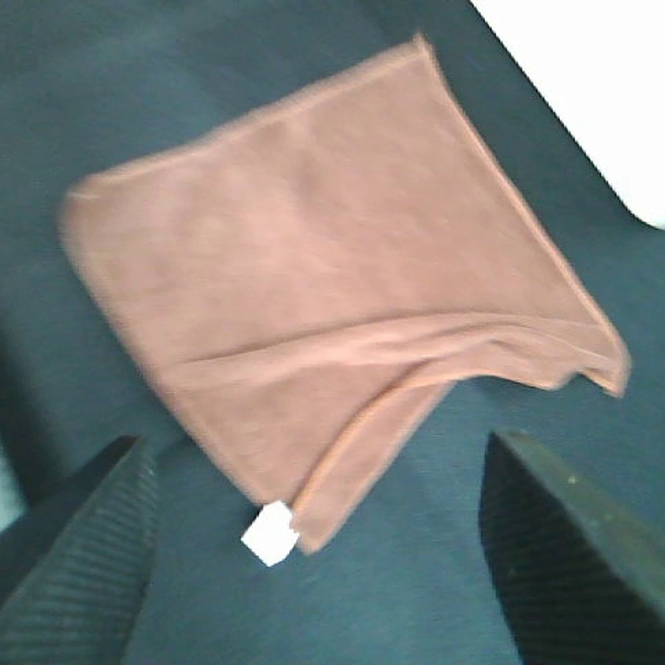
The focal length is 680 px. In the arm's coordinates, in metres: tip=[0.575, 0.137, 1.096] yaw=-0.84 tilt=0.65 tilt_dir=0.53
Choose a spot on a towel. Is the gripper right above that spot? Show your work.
Towel: pixel (320, 277)
Spot straight below the gripper: (221, 491)
Gap right in the image ≈ 0.065 m
Gap up in the image ≈ 0.155 m
Image right, in the arm's axes = (cos(yaw), sin(yaw)) = (cos(-0.84), sin(-0.84)) = (0.667, -0.745)
Image up, in the arm's axes = (-sin(yaw), cos(yaw)) = (0.745, 0.667)
Move = gap right × image right + gap up × image up = 0.065 × (0.667, -0.745) + 0.155 × (0.745, 0.667) = (0.159, 0.055) m
New position = tip + move = (0.575, 0.137) + (0.159, 0.055) = (0.734, 0.192) m
Length of the move = √(0.159² + 0.055²) = 0.168 m
Lined up (within 0.02 m)? 0.168 ≥ 0.02, so no
